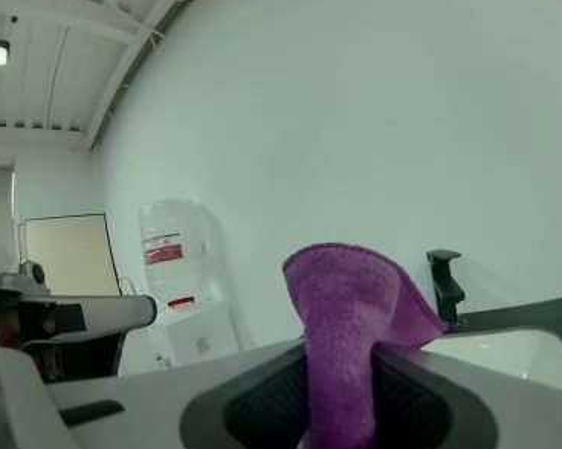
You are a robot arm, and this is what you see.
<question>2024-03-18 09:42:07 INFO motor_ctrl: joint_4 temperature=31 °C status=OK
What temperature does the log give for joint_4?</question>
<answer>31 °C</answer>
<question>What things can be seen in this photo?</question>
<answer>Purple cloth, gripper, water dispenser with bottle, robot arm, white wall, board, black fixture, white basin</answer>
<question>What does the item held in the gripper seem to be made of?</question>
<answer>It seems to be made of a soft, fuzzy fabric.</answer>
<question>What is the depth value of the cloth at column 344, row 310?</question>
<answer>9.1 cm.</answer>
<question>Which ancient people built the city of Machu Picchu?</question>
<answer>The Inca built Machu Picchu.</answer>
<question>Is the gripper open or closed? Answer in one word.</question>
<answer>Closed</answer>
